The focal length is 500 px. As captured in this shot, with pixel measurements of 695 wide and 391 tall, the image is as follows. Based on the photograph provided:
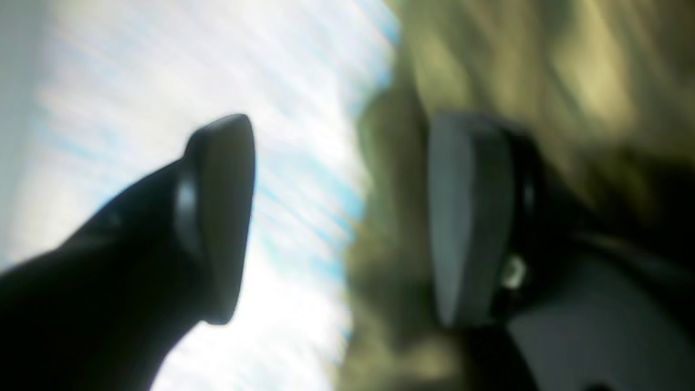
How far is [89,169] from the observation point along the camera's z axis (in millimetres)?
482

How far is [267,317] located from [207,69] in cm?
20.6

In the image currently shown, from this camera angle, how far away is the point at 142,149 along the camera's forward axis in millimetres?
438

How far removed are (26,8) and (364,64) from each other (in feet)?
1.51

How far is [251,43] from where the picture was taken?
1.226ft

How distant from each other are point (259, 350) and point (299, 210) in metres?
0.09

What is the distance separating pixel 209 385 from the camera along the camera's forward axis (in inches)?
13.76

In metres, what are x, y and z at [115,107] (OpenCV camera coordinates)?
(-0.220, -0.084, 0.474)

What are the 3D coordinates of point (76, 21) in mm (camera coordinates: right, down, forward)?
(-298, -192, 544)

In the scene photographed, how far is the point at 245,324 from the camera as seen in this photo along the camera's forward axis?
1.104 ft

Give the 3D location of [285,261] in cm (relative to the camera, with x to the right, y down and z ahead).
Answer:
(-3.9, 4.2, 32.2)

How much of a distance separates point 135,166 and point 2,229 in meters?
0.25

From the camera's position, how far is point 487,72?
0.822 feet

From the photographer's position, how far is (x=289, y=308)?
0.32m

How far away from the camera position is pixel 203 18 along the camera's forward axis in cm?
41.4

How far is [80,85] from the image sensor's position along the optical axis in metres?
0.52

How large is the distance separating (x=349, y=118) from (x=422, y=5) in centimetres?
8.0

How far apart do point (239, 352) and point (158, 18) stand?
31.0 cm
